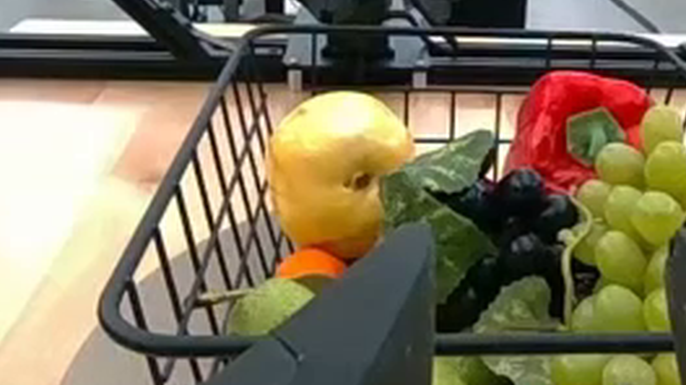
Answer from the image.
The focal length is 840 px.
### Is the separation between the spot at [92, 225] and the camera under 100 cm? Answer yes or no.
yes

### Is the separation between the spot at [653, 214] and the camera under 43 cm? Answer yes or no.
yes

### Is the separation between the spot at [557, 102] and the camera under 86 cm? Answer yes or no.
yes

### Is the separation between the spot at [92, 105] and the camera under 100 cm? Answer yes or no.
yes

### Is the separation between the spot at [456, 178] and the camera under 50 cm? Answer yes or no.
yes

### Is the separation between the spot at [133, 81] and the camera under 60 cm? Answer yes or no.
no

